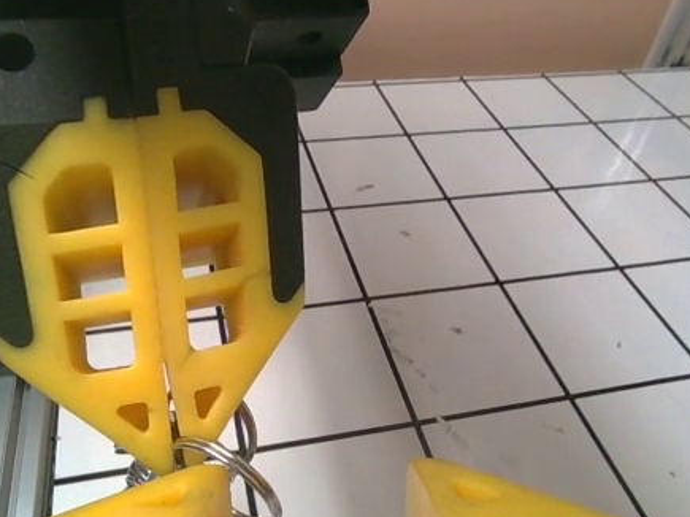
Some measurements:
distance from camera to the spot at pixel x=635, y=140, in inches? Around 25 inches.
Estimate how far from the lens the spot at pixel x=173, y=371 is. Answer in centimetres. Depth: 10 centimetres.
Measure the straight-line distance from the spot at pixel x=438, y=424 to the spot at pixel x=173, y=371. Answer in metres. 0.28 metres or so.
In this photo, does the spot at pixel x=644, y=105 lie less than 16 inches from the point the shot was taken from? no
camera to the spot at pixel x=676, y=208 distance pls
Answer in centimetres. It's about 55 centimetres away.
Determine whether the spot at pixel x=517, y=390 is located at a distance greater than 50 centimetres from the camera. no
